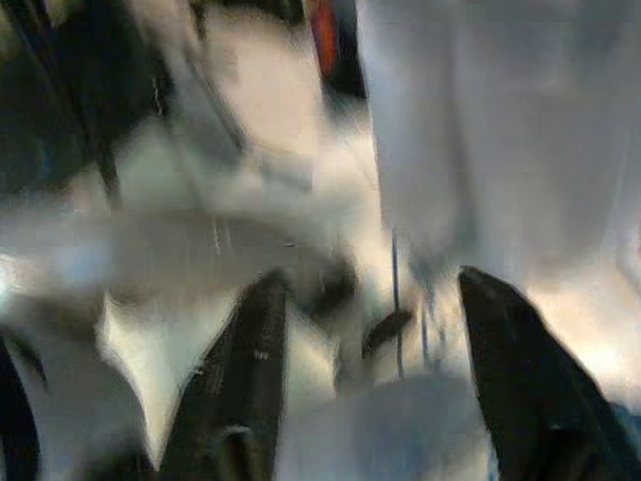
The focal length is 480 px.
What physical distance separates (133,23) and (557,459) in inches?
39.21

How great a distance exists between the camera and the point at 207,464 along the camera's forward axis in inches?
2.86

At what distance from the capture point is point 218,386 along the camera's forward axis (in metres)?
0.079

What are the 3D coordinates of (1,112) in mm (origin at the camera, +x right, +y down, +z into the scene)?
(-584, -234, 873)

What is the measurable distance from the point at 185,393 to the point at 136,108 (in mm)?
916

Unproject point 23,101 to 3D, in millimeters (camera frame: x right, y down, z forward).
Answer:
(-539, -254, 864)

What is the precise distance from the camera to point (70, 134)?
2.811 feet

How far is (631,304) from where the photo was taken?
70.7 cm

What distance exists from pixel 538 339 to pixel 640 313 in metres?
0.767

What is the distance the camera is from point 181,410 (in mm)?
78

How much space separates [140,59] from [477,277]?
0.931 m

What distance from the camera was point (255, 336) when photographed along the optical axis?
88 millimetres

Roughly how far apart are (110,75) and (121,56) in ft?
0.133

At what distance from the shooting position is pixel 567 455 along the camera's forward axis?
0.231 feet

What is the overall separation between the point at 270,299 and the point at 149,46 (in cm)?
93.4

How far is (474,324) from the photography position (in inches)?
3.97

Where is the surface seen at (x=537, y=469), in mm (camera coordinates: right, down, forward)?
(34, 36, 74)

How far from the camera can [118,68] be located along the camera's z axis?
878 mm
